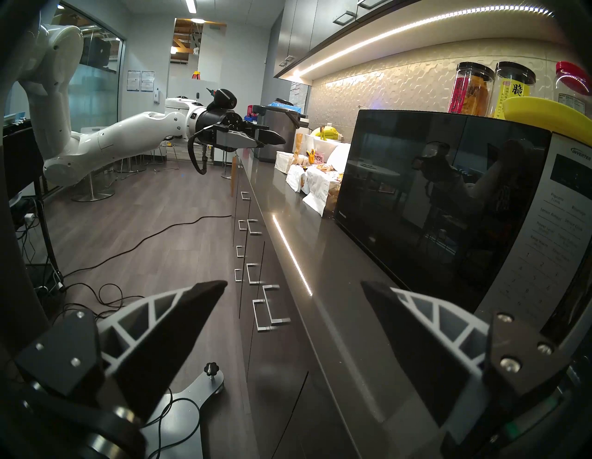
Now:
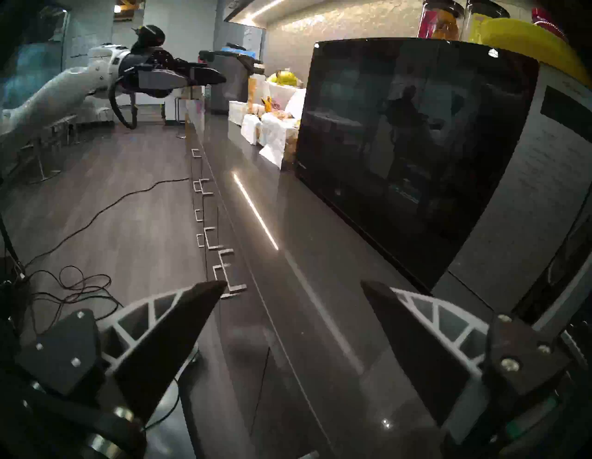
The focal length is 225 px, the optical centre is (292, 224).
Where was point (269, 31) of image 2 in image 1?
[314, 87]
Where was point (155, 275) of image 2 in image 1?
hidden
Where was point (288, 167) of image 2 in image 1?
[328, 215]
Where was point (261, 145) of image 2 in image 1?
[304, 193]
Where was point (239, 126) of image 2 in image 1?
[284, 174]
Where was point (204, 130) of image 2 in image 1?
[251, 175]
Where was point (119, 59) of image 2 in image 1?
[197, 115]
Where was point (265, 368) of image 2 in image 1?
[299, 396]
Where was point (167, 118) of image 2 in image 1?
[215, 158]
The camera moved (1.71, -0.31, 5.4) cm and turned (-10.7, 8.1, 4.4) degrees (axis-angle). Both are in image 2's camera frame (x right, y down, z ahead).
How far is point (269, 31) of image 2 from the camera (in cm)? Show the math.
Same point in image 1: (314, 87)
Lens distortion: too large to triangulate
Depth ≈ 155.1 cm
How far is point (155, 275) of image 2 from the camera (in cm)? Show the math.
Same point in image 1: hidden, so can't triangulate
Depth ≈ 126.8 cm
